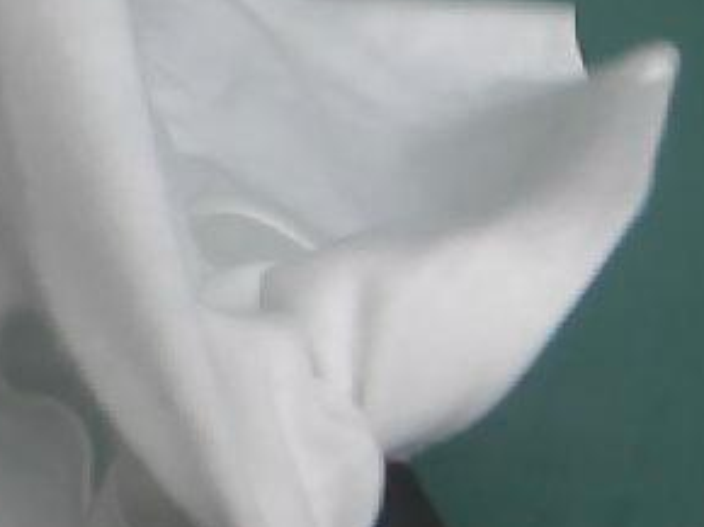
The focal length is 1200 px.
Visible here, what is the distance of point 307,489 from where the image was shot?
106 mm

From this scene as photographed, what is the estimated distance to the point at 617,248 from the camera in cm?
36.1

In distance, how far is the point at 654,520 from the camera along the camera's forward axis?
35.2cm

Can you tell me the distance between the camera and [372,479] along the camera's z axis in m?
0.111

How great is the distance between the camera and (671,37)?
0.370 metres

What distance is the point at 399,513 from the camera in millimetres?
106

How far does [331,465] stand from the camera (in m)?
0.109

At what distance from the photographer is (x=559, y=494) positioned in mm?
351

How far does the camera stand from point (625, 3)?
1.216ft
